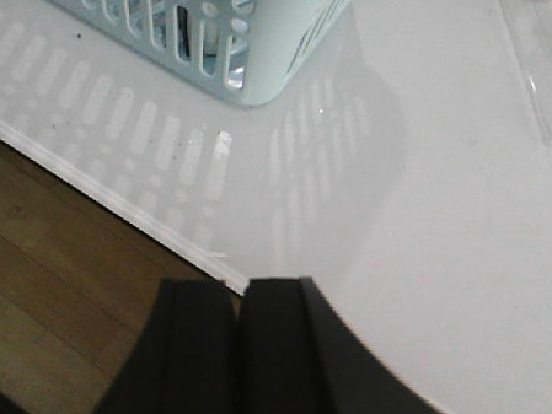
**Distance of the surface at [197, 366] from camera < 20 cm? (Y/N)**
Y

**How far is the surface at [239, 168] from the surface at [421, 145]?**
About 131 mm.

